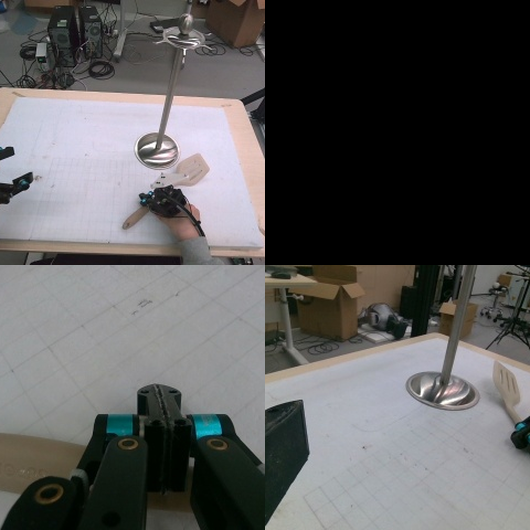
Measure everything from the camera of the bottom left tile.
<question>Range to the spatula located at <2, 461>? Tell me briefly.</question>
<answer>Depth: 9 cm.</answer>
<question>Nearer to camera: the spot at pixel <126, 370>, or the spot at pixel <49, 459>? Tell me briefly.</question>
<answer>The spot at pixel <49, 459>, by the look of it.</answer>
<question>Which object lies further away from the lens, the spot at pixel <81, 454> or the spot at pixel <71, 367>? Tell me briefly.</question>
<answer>The spot at pixel <71, 367> is further away.</answer>
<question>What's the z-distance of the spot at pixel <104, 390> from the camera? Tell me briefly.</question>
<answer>Close to 12 cm.</answer>
